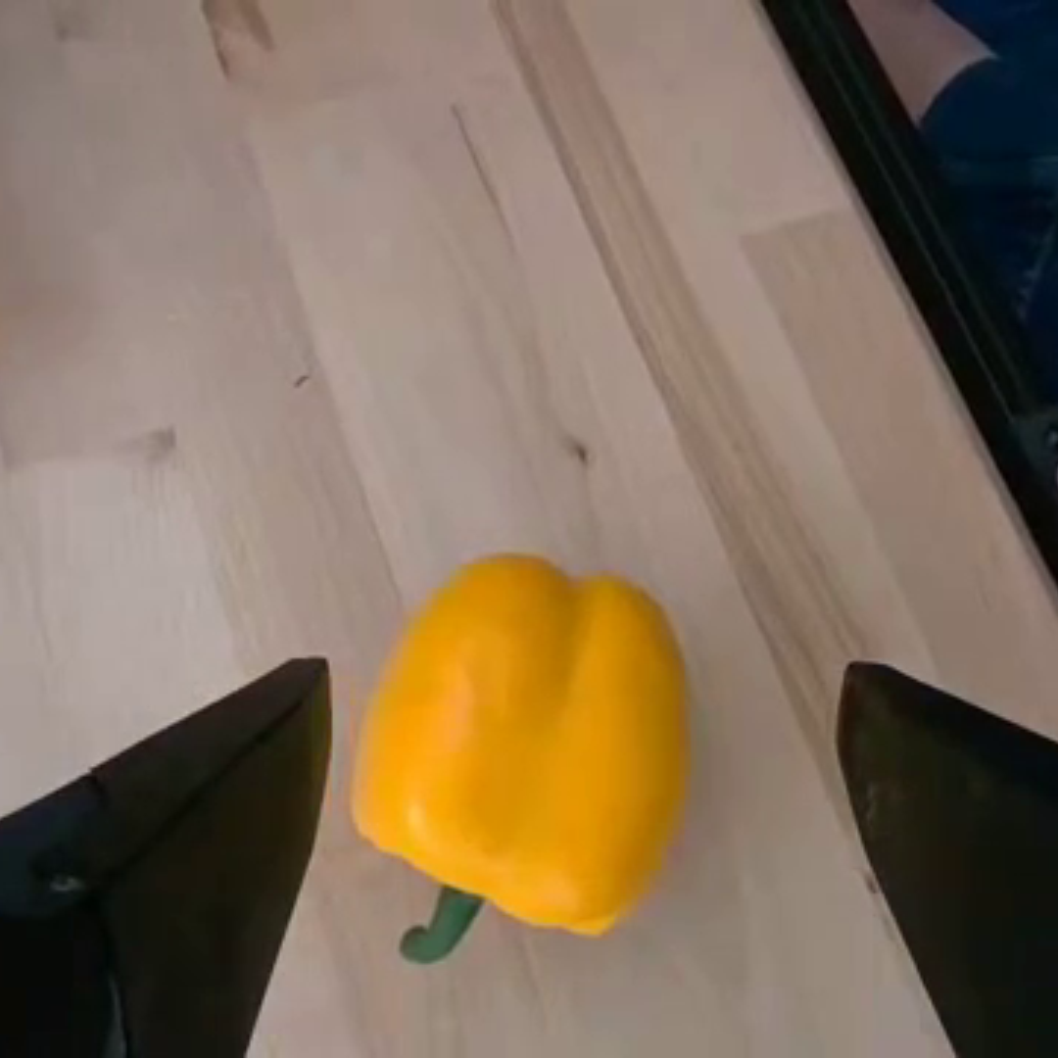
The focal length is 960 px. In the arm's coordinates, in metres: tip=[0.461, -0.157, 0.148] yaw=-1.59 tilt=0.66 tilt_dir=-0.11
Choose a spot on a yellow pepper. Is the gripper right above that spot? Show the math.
Yellow pepper: at (518, 774)
Going straight down, the gripper lands at: (529, 761)
Offset right in the picture ≈ -0.002 m
Offset up in the picture ≈ -0.002 m
Picture right, in the arm's axes = (cos(yaw), sin(yaw)) = (cos(-1.59), sin(-1.59)) = (-0.019, -1.000)
Picture up, in the arm's axes = (-sin(yaw), cos(yaw)) = (1.000, -0.019)
Move = offset right × picture right + offset up × picture up = -0.002 × (-0.019, -1.000) + (-0.002) × (1.000, -0.019) = (-0.002, 0.002) m
New position = tip + move = (0.461, -0.157) + (-0.002, 0.002) = (0.459, -0.155) m
Distance to move = √((-0.002)² + 0.002²) = 0.003 m
Lined up (within 0.02 m)? 0.003 < 0.02, so yes
